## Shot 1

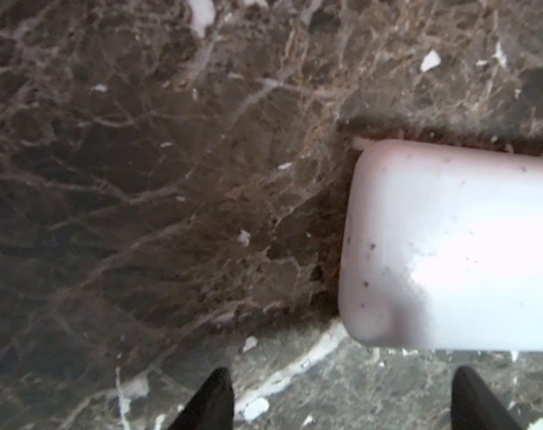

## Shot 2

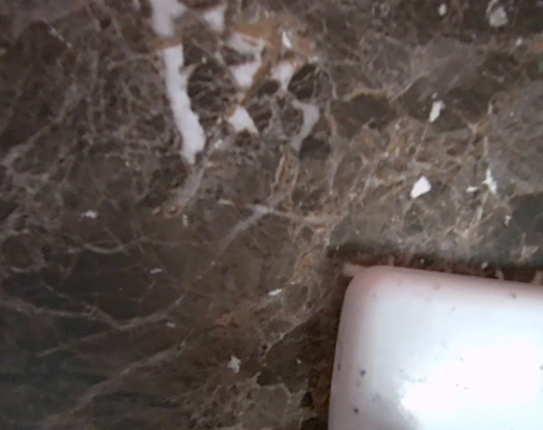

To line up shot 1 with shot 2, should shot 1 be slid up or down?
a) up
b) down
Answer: b)
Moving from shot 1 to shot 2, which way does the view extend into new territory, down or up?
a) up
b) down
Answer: a)
